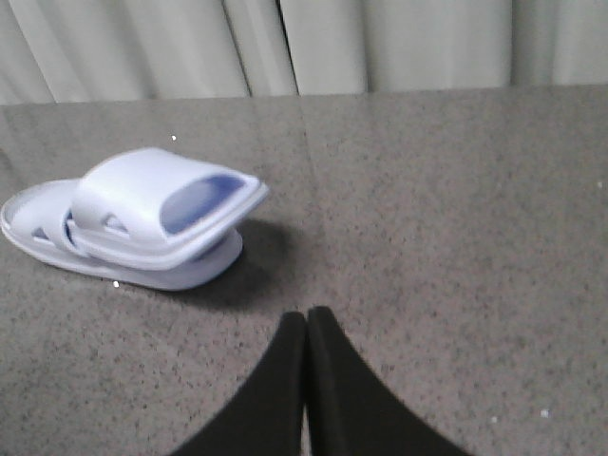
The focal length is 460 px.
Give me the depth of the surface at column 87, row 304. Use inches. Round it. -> 14in
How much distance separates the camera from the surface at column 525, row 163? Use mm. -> 406mm
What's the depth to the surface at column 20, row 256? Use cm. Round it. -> 43cm
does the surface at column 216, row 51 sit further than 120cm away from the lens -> No
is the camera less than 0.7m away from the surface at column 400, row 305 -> Yes
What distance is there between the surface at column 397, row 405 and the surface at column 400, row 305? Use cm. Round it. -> 24cm
